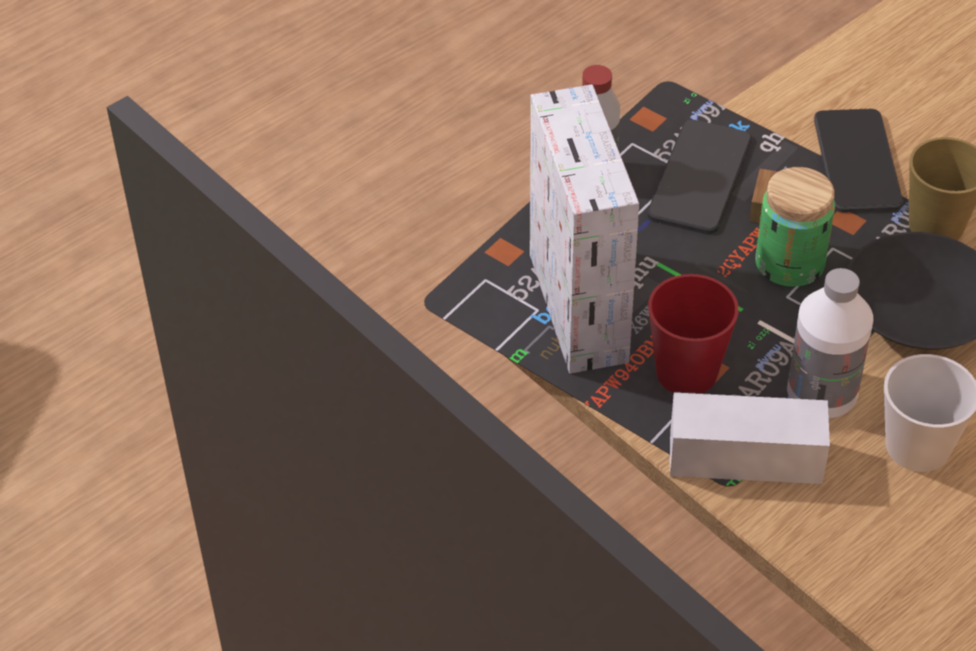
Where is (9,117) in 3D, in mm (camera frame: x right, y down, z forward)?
(-770, -334, 3179)

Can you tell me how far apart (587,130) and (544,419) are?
0.99 metres

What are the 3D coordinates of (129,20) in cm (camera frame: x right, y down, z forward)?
(-60.5, -51.4, 333.4)

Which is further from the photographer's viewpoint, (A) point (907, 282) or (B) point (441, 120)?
(B) point (441, 120)

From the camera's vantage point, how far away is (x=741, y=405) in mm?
1808

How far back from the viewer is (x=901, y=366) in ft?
5.94

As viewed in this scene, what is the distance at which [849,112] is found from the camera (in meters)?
2.14

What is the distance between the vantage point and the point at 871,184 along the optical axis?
2.06m

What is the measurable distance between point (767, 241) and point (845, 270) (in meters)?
0.17

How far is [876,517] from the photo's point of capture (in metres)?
1.79

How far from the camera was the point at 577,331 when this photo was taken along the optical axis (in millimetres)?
1865

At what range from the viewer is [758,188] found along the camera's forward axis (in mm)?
2030

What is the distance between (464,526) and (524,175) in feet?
5.60

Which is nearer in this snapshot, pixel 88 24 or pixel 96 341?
pixel 96 341

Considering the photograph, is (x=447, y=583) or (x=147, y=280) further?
(x=147, y=280)

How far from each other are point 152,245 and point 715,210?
66.6 centimetres

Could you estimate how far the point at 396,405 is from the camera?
139.3cm
